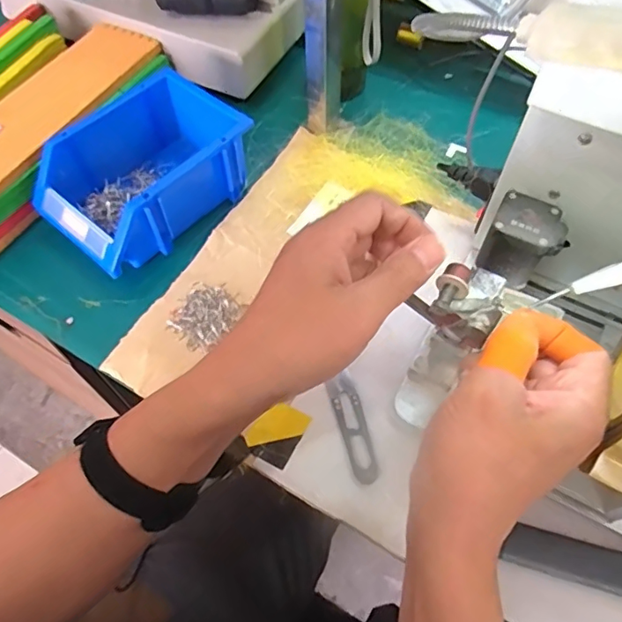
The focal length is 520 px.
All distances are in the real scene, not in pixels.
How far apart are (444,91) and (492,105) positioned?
0.268 ft

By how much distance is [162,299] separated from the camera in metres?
0.47

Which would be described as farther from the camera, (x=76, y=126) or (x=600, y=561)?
(x=76, y=126)

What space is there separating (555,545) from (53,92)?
24.75 inches

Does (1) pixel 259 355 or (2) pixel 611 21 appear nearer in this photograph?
(2) pixel 611 21

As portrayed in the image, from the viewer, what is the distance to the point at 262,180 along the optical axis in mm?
546

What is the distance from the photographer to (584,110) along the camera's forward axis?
29.3 cm

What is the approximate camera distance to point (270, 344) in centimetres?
26.7

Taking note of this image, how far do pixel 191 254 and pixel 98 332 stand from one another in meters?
0.11

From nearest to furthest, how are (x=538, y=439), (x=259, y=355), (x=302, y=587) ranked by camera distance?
1. (x=538, y=439)
2. (x=259, y=355)
3. (x=302, y=587)

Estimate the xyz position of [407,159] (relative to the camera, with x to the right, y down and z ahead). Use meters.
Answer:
(0.099, -0.155, 0.538)

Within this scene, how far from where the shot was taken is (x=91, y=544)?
11.64 inches

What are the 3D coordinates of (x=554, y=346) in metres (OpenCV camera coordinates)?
(0.134, 0.020, 0.288)

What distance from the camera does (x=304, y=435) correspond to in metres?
0.41

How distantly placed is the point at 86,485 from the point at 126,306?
0.711 ft

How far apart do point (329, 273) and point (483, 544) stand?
0.15m

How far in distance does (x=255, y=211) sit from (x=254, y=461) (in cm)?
24.7

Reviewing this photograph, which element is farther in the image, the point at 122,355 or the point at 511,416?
the point at 122,355

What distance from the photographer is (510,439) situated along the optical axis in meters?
0.24

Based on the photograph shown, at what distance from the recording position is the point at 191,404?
0.882 ft

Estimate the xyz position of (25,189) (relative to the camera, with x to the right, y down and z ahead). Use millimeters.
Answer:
(-273, -116, 503)

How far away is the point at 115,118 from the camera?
507 millimetres

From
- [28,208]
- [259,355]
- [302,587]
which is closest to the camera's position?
[259,355]
